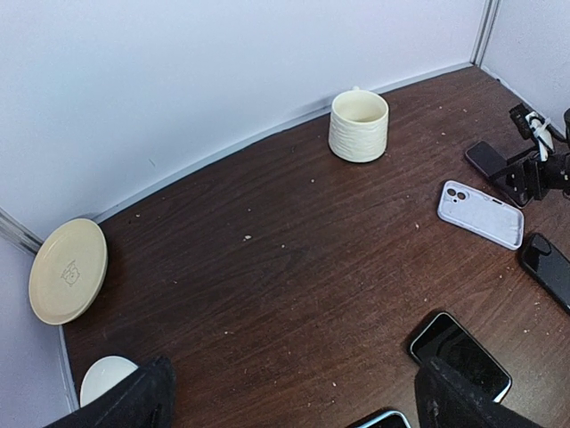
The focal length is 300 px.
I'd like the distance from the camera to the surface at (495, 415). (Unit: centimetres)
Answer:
5.3 cm.
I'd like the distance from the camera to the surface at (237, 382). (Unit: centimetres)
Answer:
33.3 cm.
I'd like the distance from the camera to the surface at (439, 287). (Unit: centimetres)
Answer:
36.9 cm.
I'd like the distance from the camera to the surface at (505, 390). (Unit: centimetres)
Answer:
27.6 cm.
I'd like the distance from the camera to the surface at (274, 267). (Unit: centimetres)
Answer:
41.0 cm.
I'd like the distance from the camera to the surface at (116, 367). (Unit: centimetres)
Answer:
29.4 cm.
